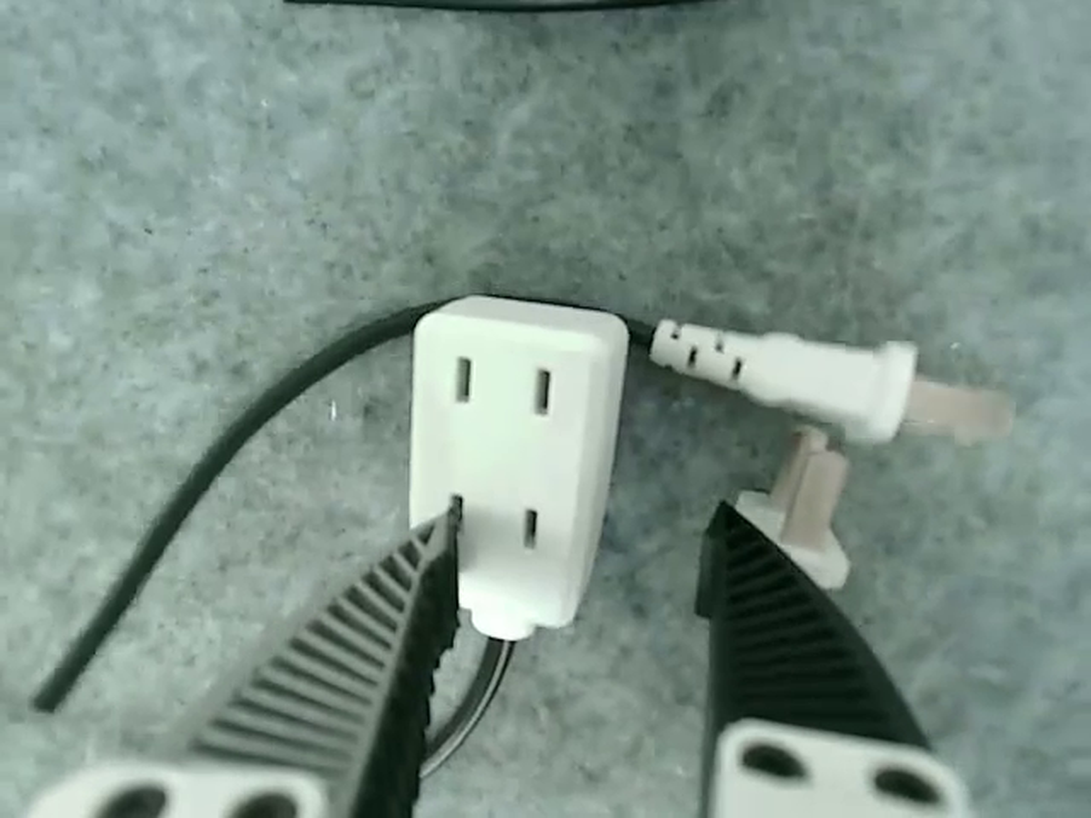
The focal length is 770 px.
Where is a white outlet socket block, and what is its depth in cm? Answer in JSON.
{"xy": [517, 379], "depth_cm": 10.9}
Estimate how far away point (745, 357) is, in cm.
12.1
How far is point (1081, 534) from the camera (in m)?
0.137
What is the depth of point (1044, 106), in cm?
12.6
